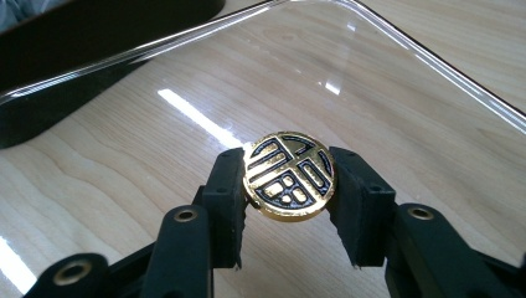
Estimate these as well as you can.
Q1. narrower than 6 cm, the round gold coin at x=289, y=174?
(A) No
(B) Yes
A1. B

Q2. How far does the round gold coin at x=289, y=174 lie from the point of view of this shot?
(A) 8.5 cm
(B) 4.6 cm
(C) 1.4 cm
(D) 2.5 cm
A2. A

